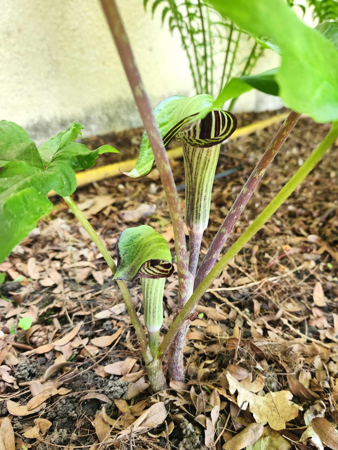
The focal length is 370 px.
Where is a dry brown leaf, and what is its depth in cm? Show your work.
Location: (266, 405)
Endpoints: (229, 388), (294, 417)
Span in the image = √((294 - 229)² + (417 - 388)²) = 71 px
Real span ≈ 6.2 cm
Distance = focal length × real span / span in the image = 370 × 6.2 / 71 = 32.3 cm
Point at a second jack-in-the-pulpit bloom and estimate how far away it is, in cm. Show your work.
Location: (150, 271)
Endpoints: (138, 226), (156, 353)
Span in the image = √((156 - 138)² + (353 - 226)²) = 128 px
Real span ≈ 9.2 cm
Distance = focal length × real span / span in the image = 370 × 9.2 / 128 = 26.6 cm
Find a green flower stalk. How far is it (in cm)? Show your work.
Location: (202, 172)
Endpoints: (189, 271), (211, 111)
Span in the image = √((211 - 189)² + (271 - 111)²) = 162 px
Real span ≈ 11.9 cm
Distance = focal length × real span / span in the image = 370 × 11.9 / 162 = 27.2 cm
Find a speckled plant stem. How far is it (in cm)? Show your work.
Location: (245, 197)
Endpoints: (193, 288), (293, 111)
Span in the image = √((293 - 193)² + (288 - 111)²) = 203 px
Real span ≈ 14.4 cm
Distance = focal length × real span / span in the image = 370 × 14.4 / 203 = 26.2 cm
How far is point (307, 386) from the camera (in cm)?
34.4
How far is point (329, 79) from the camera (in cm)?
16.1
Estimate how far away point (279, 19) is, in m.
0.146
